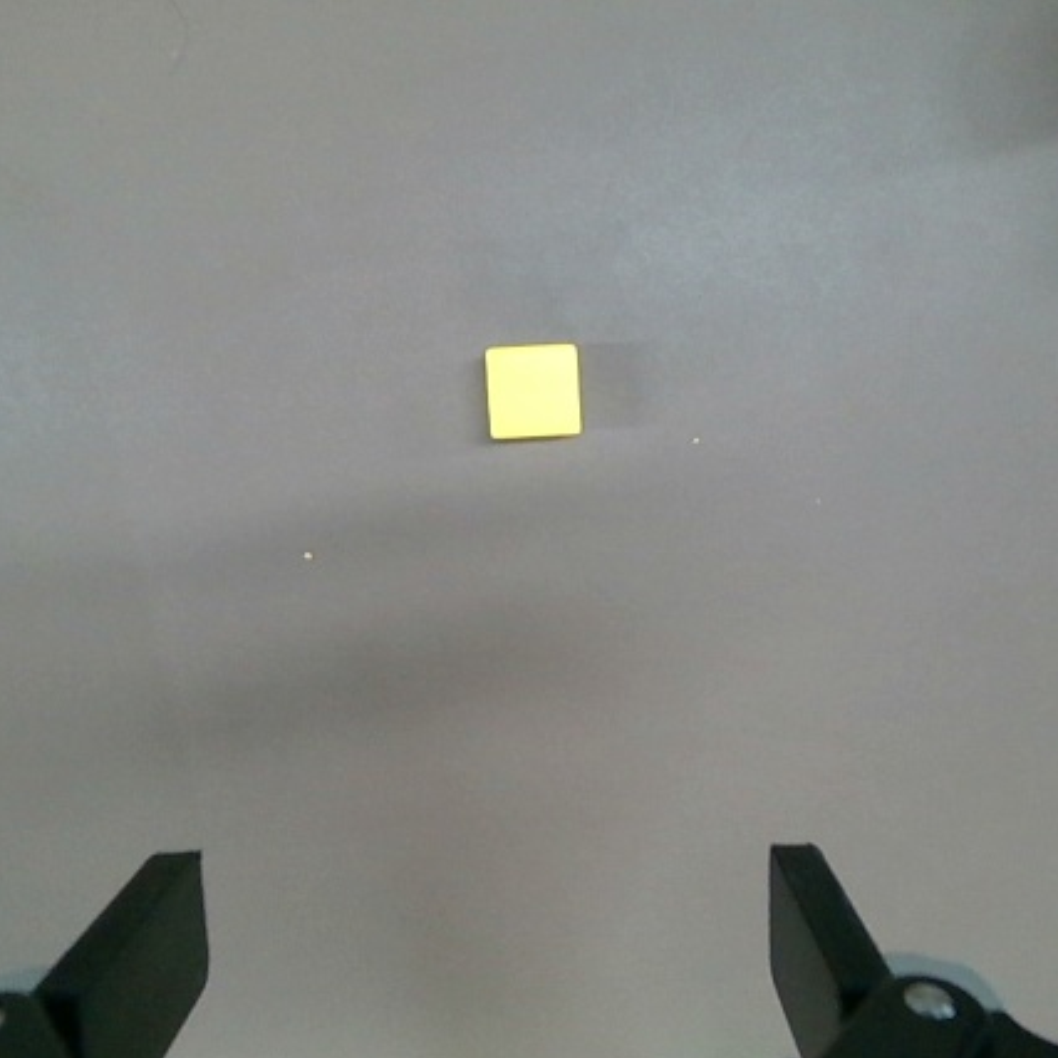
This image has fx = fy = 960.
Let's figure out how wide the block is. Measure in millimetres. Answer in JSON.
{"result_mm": 51}
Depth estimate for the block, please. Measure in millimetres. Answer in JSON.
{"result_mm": 526}
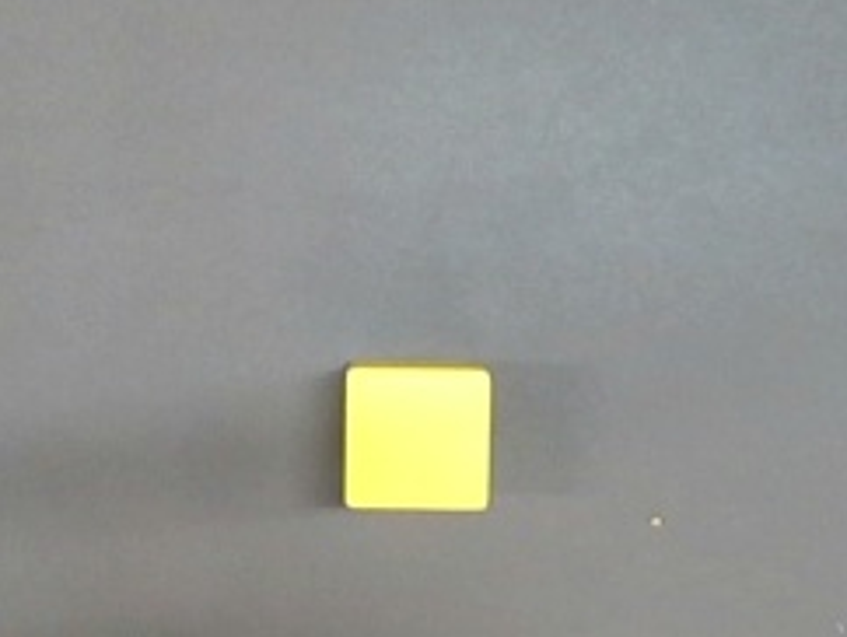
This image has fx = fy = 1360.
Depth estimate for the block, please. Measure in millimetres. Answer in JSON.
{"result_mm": 471}
